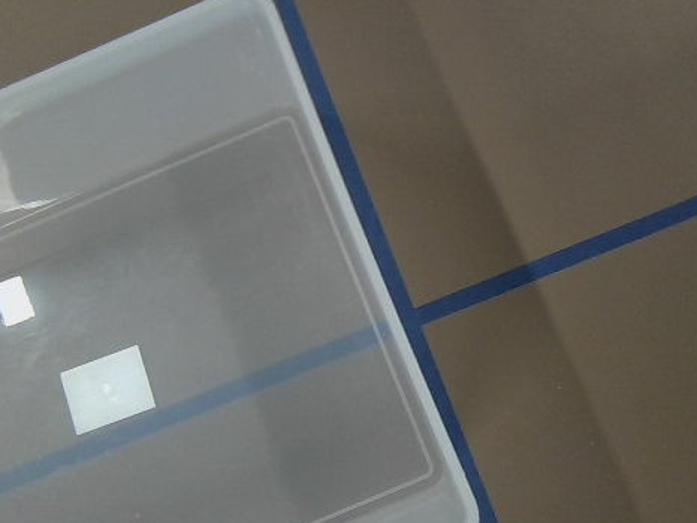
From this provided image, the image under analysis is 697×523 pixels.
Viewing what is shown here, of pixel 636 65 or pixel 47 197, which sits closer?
pixel 636 65

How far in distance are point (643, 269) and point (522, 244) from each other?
6.4cm

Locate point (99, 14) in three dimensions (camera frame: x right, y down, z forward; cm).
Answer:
(-14.3, -14.3, 41.7)

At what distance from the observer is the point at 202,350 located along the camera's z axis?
37.7 centimetres

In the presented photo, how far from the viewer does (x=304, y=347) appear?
37.0cm

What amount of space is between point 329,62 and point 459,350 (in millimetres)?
176

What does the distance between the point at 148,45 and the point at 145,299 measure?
0.141 metres

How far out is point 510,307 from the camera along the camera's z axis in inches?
14.18

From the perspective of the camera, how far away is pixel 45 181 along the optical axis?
386 mm

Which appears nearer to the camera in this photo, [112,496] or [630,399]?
[630,399]

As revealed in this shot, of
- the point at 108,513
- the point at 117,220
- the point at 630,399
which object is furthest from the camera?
the point at 117,220

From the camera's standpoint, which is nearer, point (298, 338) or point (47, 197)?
point (298, 338)

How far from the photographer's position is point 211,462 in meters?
0.367

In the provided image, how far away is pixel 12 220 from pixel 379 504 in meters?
0.255

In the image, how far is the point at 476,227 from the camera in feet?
1.211

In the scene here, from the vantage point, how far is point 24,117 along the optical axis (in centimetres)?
31.9

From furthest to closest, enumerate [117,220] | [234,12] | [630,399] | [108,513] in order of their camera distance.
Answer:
[117,220], [108,513], [630,399], [234,12]

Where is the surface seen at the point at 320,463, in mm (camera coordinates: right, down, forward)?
(-14, 105, 360)

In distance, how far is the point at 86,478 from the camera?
375 millimetres

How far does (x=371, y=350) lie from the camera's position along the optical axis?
366 mm

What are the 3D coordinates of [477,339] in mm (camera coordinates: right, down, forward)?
(68, 41, 360)

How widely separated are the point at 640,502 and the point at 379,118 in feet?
0.798

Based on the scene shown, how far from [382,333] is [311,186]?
90 mm
